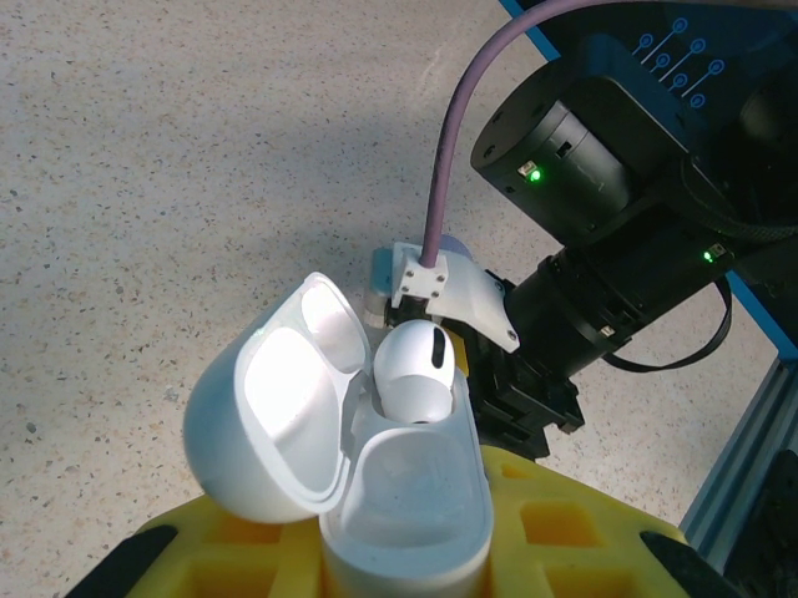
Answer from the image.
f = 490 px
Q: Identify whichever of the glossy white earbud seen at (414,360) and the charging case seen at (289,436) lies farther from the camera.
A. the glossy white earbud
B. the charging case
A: A
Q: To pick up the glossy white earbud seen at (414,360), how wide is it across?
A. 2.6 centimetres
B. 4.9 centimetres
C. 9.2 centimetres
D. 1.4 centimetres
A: D
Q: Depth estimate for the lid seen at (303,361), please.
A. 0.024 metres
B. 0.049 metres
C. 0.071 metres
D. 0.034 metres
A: C
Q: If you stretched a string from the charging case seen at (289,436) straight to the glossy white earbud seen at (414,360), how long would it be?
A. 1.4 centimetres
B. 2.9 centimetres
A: B
